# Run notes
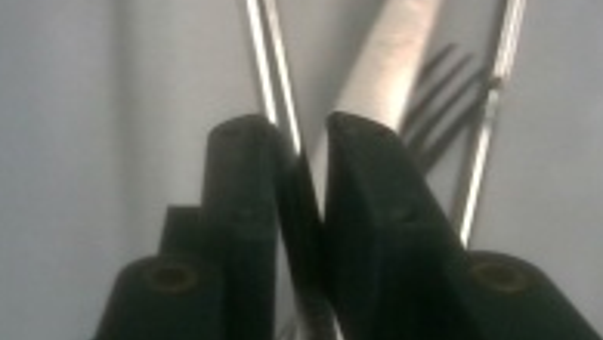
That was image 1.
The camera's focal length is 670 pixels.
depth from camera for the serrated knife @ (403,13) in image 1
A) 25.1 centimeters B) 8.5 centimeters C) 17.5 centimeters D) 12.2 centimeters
C)
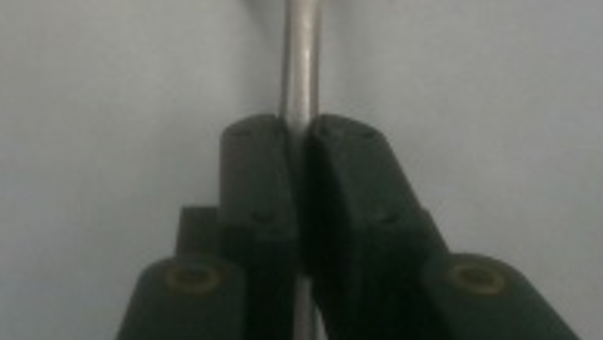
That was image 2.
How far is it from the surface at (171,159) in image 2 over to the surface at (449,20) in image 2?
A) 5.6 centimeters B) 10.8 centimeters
A)
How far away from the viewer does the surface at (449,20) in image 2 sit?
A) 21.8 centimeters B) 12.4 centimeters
B)
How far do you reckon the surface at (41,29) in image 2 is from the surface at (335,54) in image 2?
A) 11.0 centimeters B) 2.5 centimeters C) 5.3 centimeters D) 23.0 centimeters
C)
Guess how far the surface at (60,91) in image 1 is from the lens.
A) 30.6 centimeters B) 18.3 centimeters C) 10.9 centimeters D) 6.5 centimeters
B)
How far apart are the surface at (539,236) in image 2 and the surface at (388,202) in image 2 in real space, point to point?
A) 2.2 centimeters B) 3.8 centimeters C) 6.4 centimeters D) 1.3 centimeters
C)
